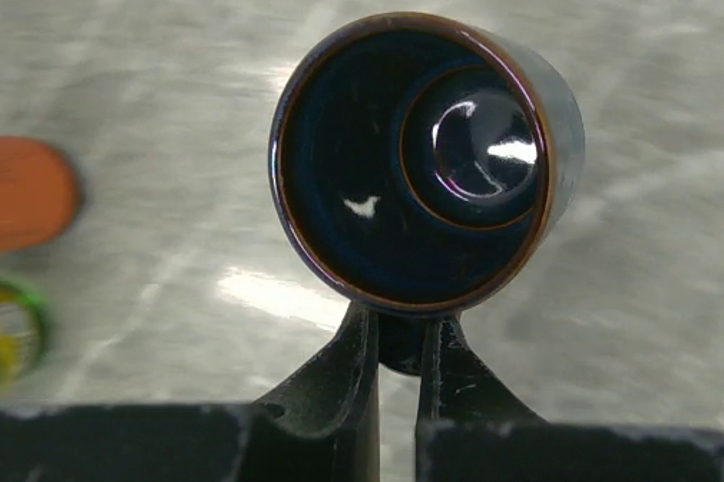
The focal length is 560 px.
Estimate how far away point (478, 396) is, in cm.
8.3
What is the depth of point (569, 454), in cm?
3.3
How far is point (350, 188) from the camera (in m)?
0.145
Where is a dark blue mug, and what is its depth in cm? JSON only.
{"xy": [427, 138], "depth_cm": 17.0}
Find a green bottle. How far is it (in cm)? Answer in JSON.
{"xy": [13, 323], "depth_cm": 27.8}
